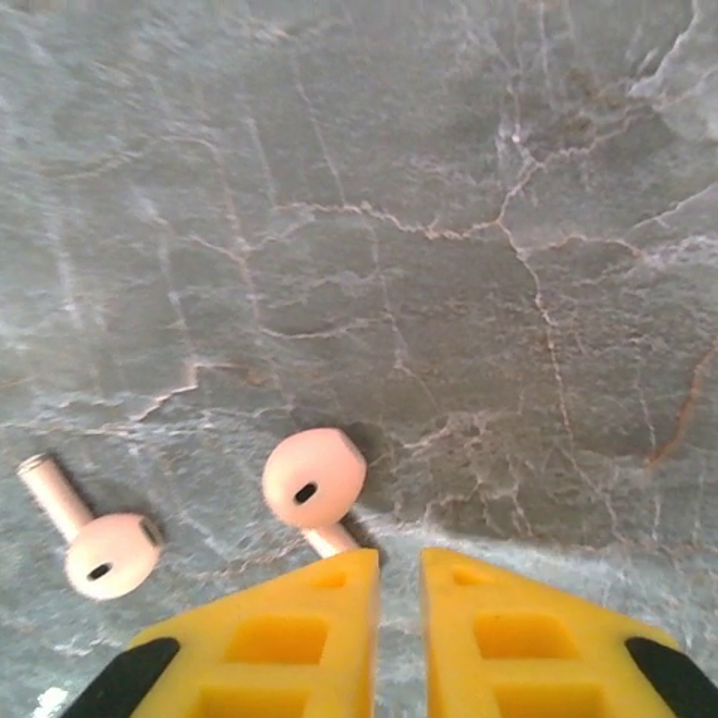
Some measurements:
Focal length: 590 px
Does the TCP fall short of the pink earbud at (313, 474) after 2 cm along its heading? Reply YES or NO.
=> NO.
how much do i slide the jaws over and up or down so they're lined up on the pink earbud at (313, 474)
Give it in cm. Just the number. Count right and down as positive.
=> [-1.4, -1.4]
